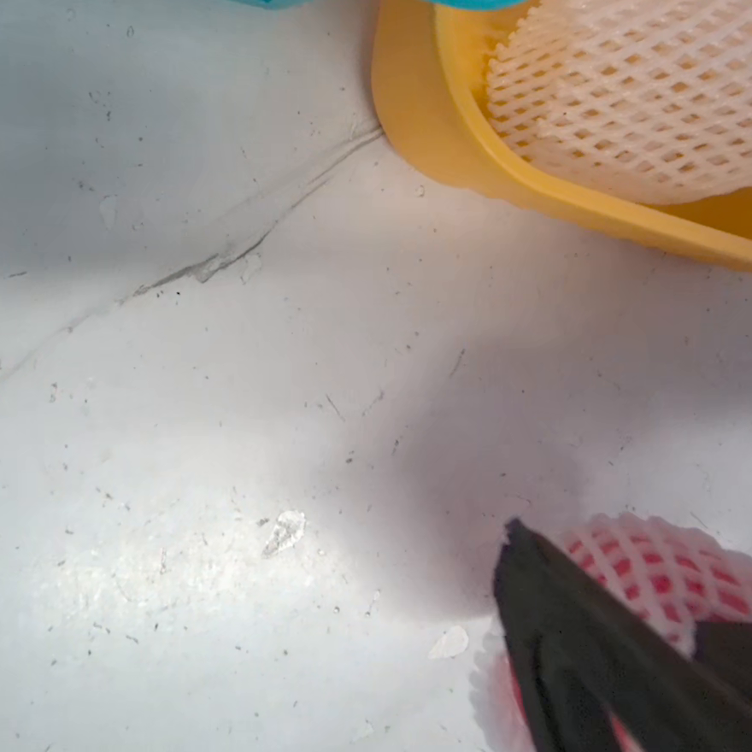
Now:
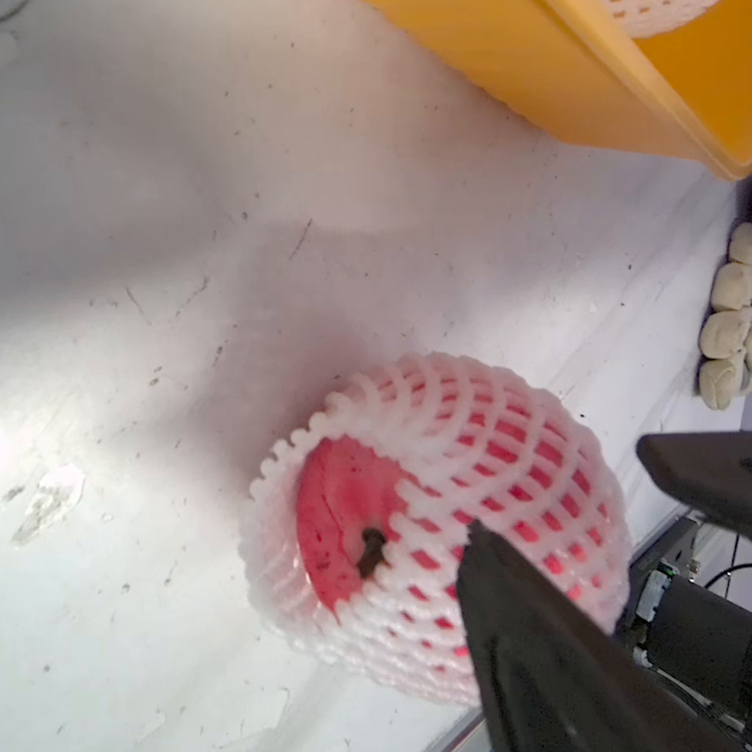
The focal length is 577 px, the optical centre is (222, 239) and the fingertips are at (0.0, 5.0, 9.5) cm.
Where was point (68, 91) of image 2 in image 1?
[287, 280]
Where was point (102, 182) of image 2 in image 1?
[308, 331]
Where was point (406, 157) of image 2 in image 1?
[550, 296]
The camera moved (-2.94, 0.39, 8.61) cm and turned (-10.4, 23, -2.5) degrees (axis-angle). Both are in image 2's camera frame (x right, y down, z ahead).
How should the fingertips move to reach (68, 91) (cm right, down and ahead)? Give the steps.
Match in image 1: (287, 280)
Lens distortion: small, but non-square pixels can throw off triangulation
Depth by eye ~ 12.3 cm
Right of the camera ~ -3.3 cm
Down from the camera ~ -3.0 cm
Offset = (right, down, depth) - fingertips = (-3.3, -3.0, 12.3) - (0.0, 5.0, 9.5) = (-3.3, -8.0, 2.8) cm
If I closed now, would that point be between the fingertips? no
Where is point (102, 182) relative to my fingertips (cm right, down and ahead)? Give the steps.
Match in image 1: (308, 331)
Lens distortion: small, but non-square pixels can throw off triangulation
Depth by eye ~ 13.0 cm
Right of the camera = (x - centre x) * depth / focal length = (102 - 222) * 13.0 / 577 = -2.7 cm
Down from the camera = (y - centre y) * depth / focal length = (182 - 239) * 13.0 / 577 = -1.3 cm
Offset = (right, down, depth) - fingertips = (-2.7, -1.3, 13.0) - (0.0, 5.0, 9.5) = (-2.7, -6.3, 3.5) cm
If I closed now, would that point be between the fingertips? no
